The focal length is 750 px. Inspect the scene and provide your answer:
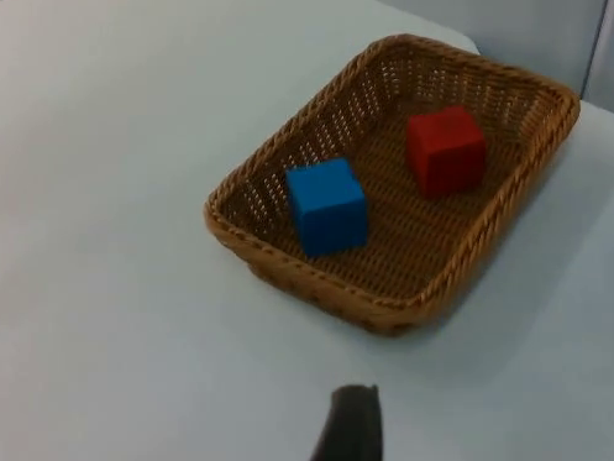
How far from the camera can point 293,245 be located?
58.7 cm

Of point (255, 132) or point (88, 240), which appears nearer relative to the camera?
point (88, 240)

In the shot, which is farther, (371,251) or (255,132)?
(255,132)

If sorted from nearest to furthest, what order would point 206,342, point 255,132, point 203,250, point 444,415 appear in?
point 444,415 → point 206,342 → point 203,250 → point 255,132

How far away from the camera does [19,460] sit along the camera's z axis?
1.601ft

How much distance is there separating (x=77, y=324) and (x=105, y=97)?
27.6 cm

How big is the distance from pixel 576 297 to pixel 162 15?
544mm

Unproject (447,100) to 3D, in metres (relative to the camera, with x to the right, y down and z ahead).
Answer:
(0.127, -0.117, 0.679)

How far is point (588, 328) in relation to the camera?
20.87 inches

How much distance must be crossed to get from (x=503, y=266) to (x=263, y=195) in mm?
192

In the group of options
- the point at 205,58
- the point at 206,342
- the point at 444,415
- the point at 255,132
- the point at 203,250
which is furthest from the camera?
the point at 205,58

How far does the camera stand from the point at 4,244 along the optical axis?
2.029 feet

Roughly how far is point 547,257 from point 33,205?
424mm

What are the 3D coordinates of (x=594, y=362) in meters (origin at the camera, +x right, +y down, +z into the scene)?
(0.196, 0.090, 0.511)

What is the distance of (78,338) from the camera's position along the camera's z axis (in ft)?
1.806

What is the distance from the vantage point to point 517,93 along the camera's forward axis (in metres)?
0.638

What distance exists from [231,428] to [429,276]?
181mm

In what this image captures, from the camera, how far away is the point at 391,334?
1.723 ft

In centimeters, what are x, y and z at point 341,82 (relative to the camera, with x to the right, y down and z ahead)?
(3.0, -12.7, 64.2)

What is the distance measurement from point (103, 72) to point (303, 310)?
37.1cm

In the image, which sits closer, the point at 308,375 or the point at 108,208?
the point at 308,375

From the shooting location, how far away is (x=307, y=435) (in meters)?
0.487

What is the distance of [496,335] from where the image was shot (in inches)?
20.90
